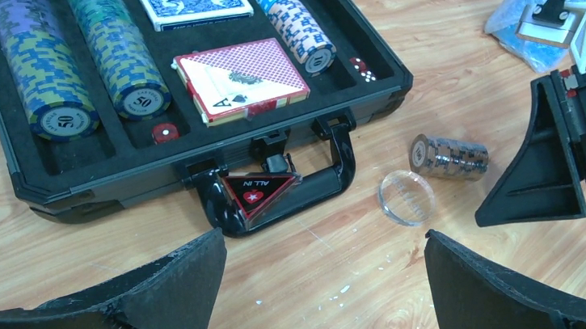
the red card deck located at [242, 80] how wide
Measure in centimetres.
9.0cm.
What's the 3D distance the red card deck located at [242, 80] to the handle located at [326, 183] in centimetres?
10.8cm.
